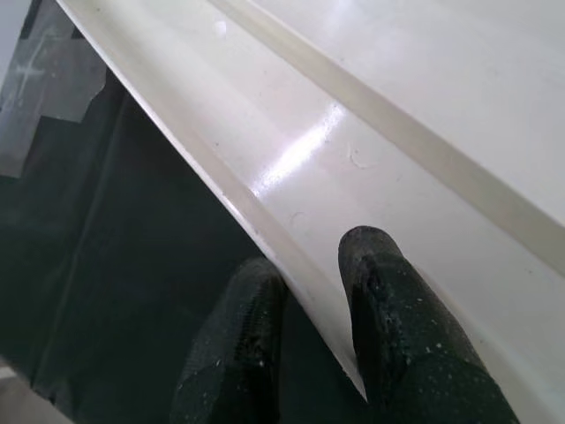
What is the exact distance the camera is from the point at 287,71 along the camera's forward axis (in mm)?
152

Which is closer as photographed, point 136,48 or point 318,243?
point 318,243

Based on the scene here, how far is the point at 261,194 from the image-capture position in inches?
5.43

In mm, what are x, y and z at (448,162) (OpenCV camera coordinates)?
(56, -14, 119)

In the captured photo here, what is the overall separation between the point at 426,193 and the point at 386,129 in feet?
0.092

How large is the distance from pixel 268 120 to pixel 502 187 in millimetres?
88

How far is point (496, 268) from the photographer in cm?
10.6

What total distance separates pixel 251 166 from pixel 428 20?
0.288 feet

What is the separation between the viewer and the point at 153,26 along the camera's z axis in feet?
0.621

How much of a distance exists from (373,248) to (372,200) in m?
0.045

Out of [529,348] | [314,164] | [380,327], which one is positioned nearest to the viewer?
[380,327]

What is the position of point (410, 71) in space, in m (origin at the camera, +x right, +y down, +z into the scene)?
(0.048, -0.050, 0.133)

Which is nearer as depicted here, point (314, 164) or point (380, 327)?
point (380, 327)

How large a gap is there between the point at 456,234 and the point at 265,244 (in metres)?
0.061

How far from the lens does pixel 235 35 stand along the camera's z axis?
0.558 ft

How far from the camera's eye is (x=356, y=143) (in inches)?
5.21

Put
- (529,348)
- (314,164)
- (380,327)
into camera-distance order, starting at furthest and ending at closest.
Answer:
(314,164) > (529,348) > (380,327)

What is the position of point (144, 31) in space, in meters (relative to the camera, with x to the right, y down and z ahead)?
(-0.072, -0.093, 0.189)

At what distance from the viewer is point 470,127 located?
0.120m

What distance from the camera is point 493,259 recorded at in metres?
0.107

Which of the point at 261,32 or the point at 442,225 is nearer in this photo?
the point at 442,225

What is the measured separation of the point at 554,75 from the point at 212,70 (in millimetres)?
134

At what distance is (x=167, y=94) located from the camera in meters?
0.167
